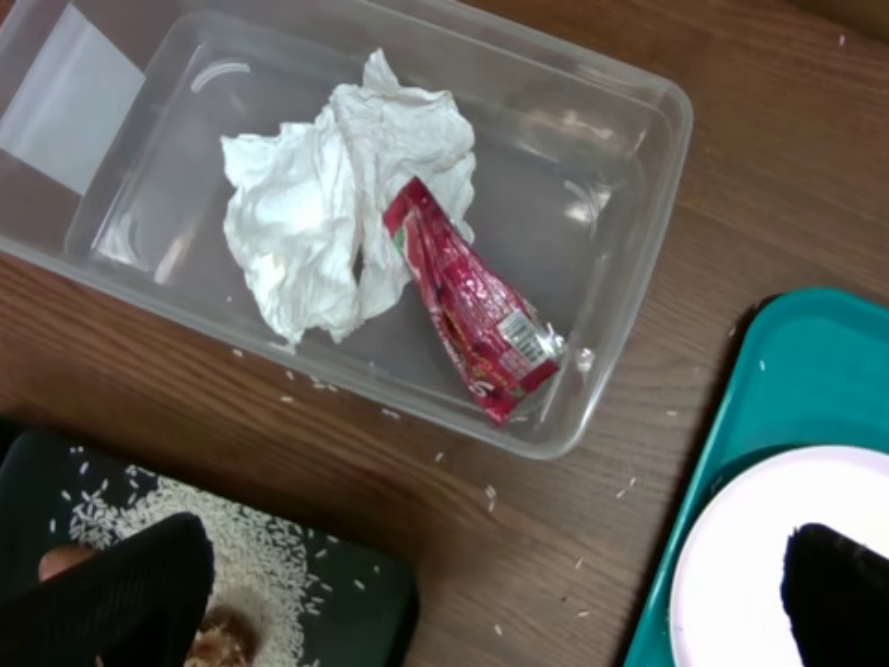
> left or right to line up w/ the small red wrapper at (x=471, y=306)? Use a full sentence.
With respect to the fingers, the small red wrapper at (x=471, y=306) is located on the left.
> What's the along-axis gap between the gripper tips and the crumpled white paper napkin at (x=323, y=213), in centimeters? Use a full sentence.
For the fingertips to be even with the crumpled white paper napkin at (x=323, y=213), the arm must advance 27.4 centimetres.
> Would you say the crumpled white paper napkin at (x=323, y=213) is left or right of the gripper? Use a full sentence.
The lateral correction needed for the crumpled white paper napkin at (x=323, y=213) is to the left.
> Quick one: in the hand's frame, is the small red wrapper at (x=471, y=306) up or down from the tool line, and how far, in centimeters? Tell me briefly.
It's 6.1 centimetres down.
